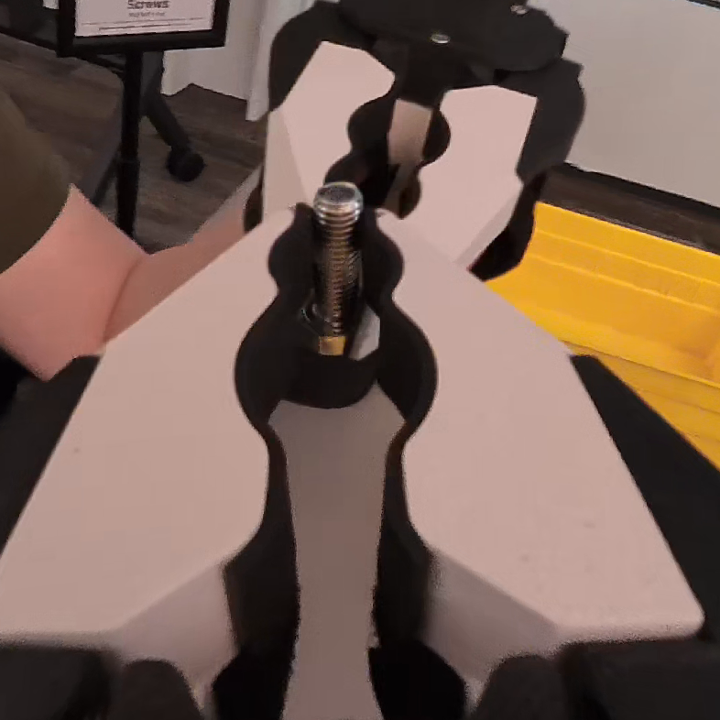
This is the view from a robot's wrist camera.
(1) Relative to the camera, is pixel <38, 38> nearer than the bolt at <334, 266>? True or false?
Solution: false
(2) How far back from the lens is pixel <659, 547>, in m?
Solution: Somewhere near 0.074 m.
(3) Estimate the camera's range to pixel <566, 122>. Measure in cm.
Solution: It's 19.9 cm away.
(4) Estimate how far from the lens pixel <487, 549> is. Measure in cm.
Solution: Pixel <487, 549> sits about 7.4 cm away.
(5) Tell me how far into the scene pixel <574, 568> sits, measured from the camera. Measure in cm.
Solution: About 7.2 cm.
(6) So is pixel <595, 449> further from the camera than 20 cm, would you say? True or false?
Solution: false
